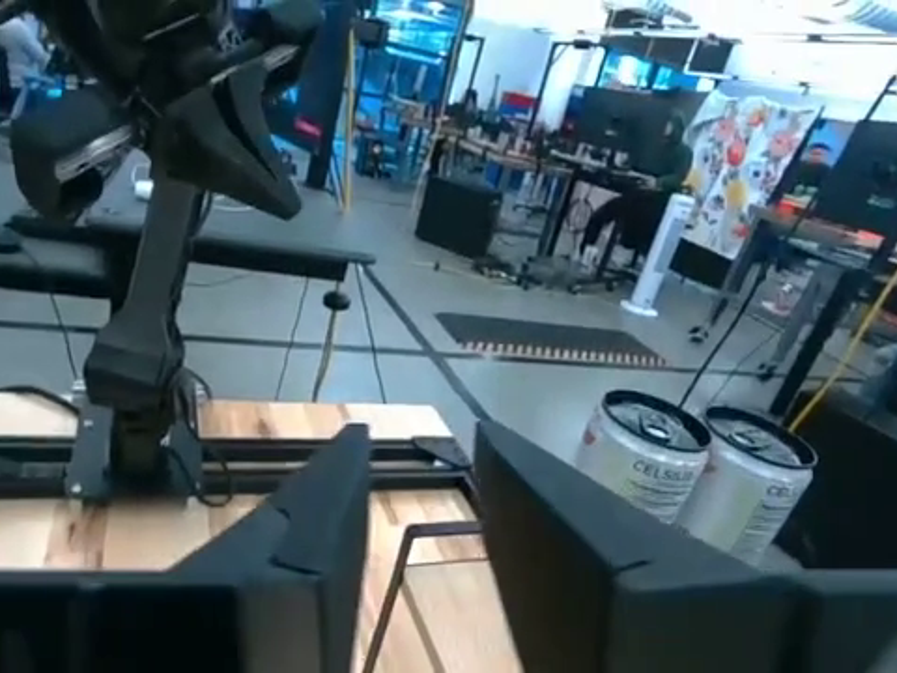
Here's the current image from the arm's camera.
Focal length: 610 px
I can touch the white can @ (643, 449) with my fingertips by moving 11.8 cm right, 9.2 cm down and 15.3 cm forward.
